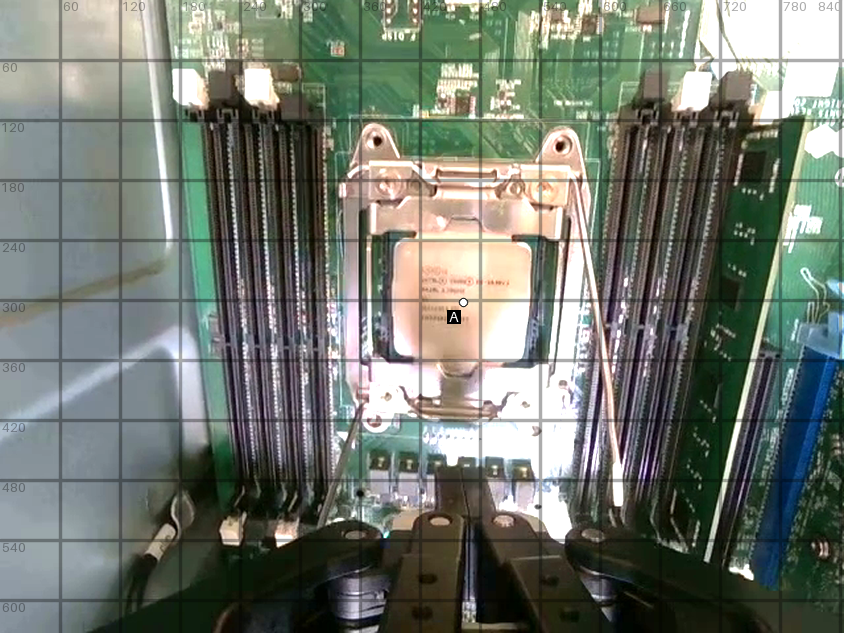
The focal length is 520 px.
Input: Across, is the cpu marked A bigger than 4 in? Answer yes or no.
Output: no
